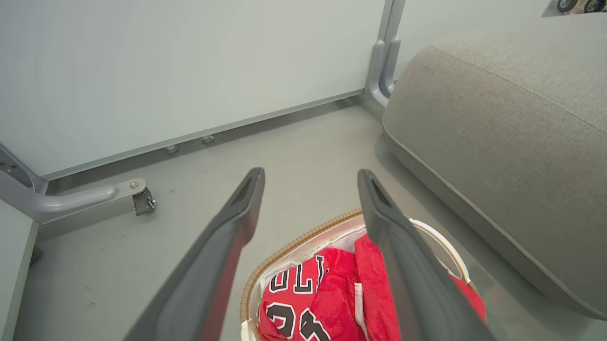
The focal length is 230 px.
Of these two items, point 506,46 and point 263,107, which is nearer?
point 506,46

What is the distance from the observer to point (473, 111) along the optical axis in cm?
37.2

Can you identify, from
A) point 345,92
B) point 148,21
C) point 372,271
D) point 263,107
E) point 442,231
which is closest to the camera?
point 372,271

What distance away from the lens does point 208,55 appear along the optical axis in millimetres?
485

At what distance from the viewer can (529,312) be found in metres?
0.390

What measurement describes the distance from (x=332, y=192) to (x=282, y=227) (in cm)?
14.9

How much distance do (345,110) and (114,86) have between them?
0.630m

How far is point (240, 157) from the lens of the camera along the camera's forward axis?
2.078 ft

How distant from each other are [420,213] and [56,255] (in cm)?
77.3

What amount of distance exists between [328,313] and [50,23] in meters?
0.600

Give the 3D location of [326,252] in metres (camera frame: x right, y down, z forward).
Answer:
(0.036, 0.140, 0.361)

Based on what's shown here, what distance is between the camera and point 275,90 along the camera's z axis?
0.616 meters

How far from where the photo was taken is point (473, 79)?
37.1 centimetres

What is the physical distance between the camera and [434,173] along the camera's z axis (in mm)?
469

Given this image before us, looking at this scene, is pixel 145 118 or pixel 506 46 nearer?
pixel 506 46

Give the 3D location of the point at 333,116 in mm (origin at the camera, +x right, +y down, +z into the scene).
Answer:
(101, -156, 774)

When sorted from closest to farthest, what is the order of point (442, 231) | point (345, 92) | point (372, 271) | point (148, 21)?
point (372, 271)
point (148, 21)
point (442, 231)
point (345, 92)

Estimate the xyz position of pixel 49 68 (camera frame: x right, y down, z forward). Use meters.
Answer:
(-0.436, -0.163, 0.371)

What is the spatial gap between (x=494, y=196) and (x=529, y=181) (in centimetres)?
6.0

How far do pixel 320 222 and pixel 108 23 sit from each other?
537 millimetres

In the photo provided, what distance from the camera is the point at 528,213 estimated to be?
33.5 cm

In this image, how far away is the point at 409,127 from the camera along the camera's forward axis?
494 millimetres

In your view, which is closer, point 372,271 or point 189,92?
point 372,271
